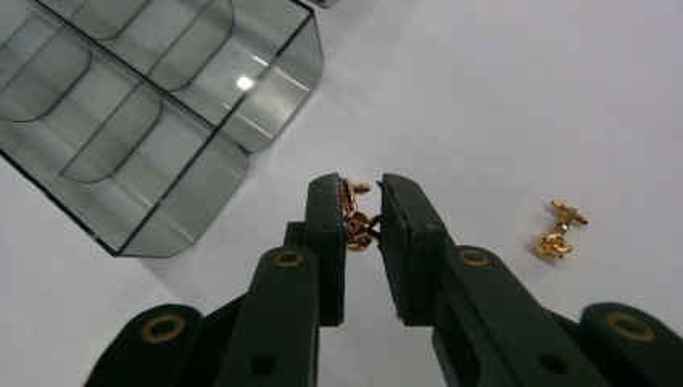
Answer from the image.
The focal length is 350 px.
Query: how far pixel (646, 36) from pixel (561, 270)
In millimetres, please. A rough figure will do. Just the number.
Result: 125
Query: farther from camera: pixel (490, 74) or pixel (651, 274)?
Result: pixel (490, 74)
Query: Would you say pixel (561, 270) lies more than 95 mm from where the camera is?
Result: Yes.
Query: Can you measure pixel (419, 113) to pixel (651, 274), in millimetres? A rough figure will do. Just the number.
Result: 120
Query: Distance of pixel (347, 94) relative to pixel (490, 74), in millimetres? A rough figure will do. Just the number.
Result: 73
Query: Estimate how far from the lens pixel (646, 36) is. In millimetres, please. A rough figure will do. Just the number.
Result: 171
